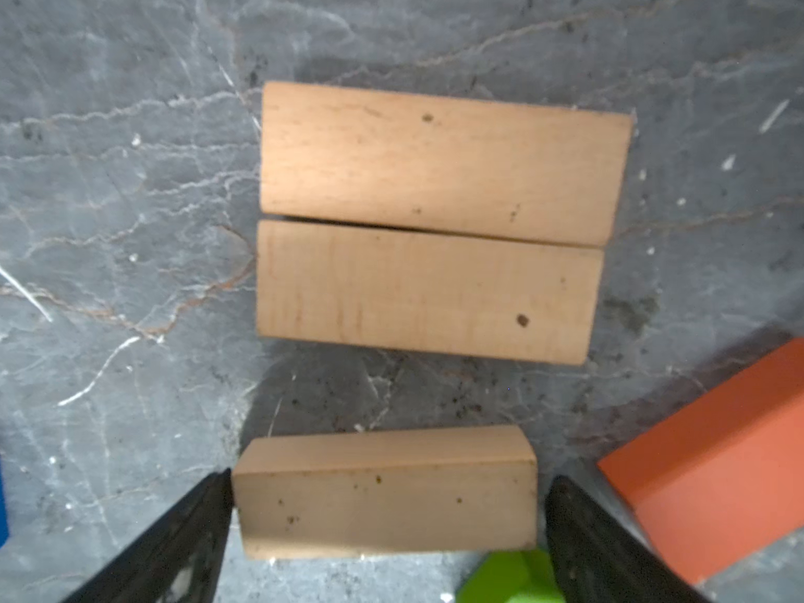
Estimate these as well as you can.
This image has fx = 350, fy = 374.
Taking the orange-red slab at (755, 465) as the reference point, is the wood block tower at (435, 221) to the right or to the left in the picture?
Left
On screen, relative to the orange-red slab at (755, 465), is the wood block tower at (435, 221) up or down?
Up
